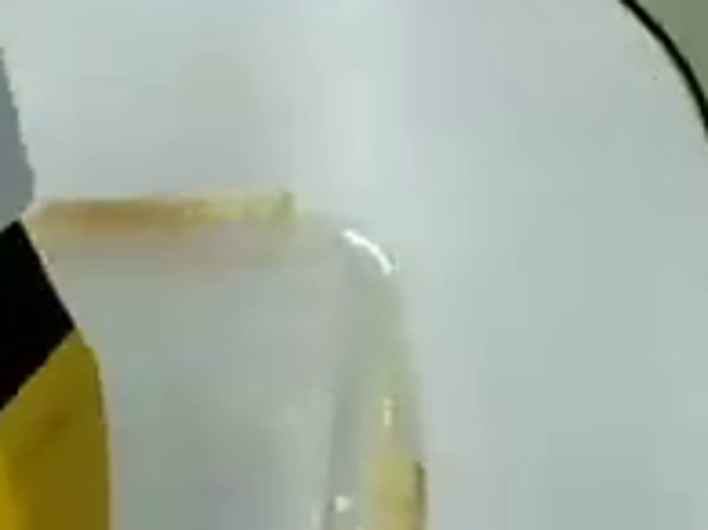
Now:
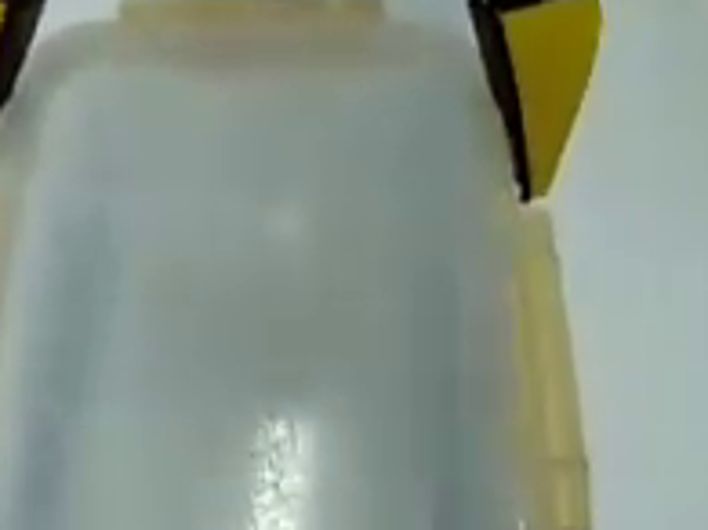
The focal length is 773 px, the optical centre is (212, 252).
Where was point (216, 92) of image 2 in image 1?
out of view
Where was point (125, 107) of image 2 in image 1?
out of view
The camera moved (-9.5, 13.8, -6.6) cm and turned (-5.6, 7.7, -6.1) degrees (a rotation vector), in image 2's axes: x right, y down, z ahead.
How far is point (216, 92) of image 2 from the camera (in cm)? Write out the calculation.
Same point in image 1: out of view, so can't triangulate
Estimated depth ≈ 20.2 cm
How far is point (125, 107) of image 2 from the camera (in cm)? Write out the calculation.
Same point in image 1: out of view, so can't triangulate
Estimated depth ≈ 20.0 cm
